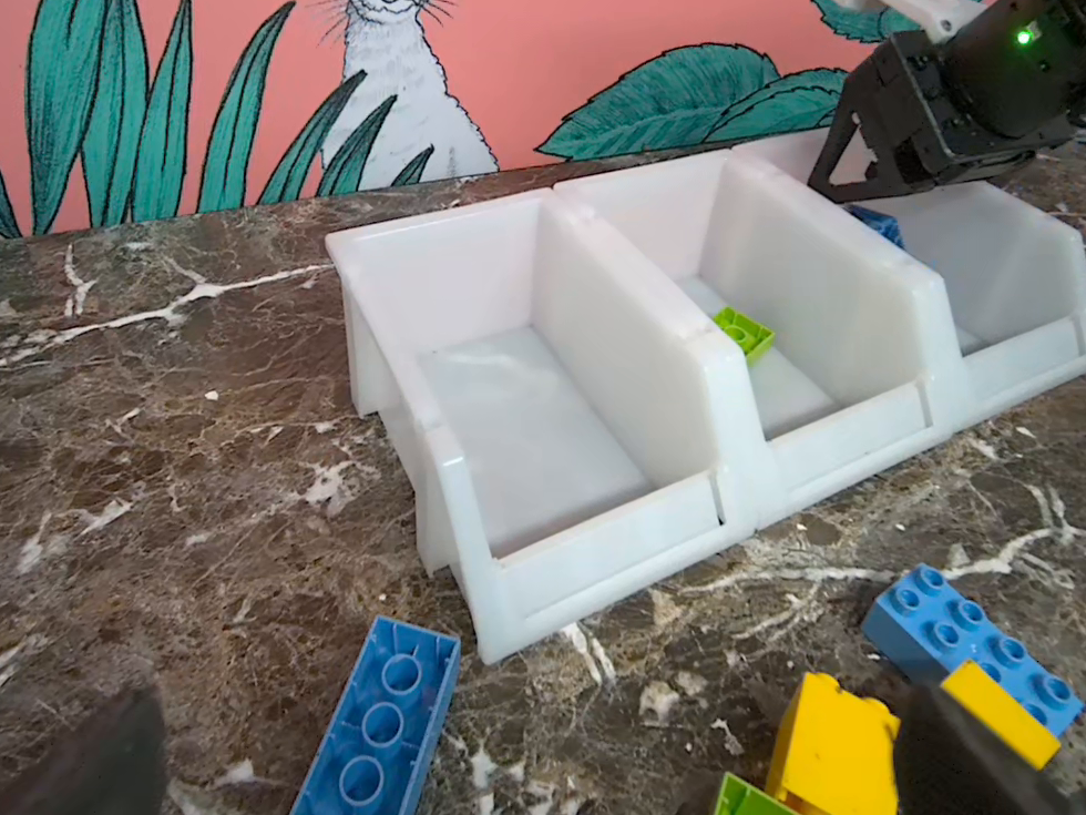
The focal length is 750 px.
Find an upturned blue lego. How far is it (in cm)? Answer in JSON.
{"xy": [377, 747], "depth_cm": 23.1}
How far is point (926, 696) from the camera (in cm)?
8.9
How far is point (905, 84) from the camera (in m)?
0.35
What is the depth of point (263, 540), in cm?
31.2
